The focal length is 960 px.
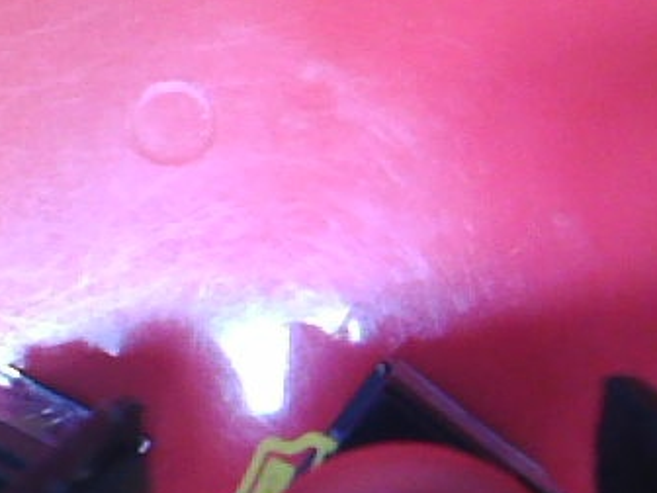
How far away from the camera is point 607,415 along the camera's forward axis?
4.38 inches

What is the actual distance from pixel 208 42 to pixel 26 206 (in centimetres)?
4.5

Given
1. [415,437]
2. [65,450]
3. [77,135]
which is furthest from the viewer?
[77,135]

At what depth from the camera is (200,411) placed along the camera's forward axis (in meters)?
0.175

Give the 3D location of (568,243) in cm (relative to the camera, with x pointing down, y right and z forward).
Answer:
(-0.1, 4.1, 16.5)

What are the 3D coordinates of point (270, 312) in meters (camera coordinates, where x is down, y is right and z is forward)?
(0.012, -0.010, 0.173)

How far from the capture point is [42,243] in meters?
0.179

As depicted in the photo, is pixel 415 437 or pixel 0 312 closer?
pixel 415 437

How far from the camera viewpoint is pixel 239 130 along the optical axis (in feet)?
0.570

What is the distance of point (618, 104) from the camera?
0.536 feet

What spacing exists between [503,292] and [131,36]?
0.268 feet

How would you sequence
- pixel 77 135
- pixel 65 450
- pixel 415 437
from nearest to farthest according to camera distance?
1. pixel 65 450
2. pixel 415 437
3. pixel 77 135

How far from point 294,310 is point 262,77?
4.2 cm

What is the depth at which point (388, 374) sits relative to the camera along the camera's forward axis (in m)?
0.164

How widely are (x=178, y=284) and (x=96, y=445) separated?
0.249ft

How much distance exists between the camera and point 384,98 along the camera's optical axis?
0.170 m

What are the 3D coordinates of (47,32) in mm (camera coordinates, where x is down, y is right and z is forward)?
(-40, -52, 179)

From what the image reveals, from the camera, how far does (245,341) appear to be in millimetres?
174

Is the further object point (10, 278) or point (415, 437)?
point (10, 278)

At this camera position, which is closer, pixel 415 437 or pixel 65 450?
pixel 65 450

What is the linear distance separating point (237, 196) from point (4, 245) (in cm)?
4.5

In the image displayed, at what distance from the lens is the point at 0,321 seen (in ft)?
0.593

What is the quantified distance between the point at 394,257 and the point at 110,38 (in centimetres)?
6.6
